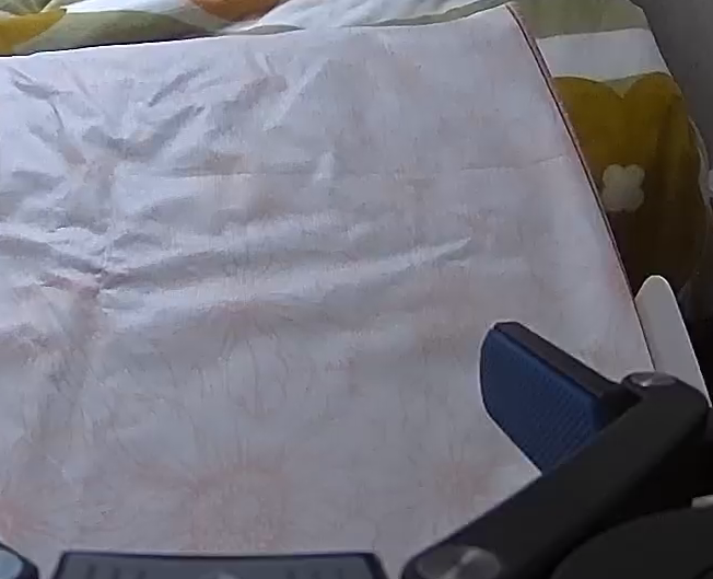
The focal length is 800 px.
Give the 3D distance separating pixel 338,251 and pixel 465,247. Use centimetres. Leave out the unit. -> 6.9
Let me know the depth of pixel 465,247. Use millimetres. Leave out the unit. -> 439
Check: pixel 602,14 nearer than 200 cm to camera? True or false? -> True.
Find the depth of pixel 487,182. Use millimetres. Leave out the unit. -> 469
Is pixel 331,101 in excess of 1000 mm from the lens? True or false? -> False.
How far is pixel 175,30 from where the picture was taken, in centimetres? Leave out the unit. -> 82.6
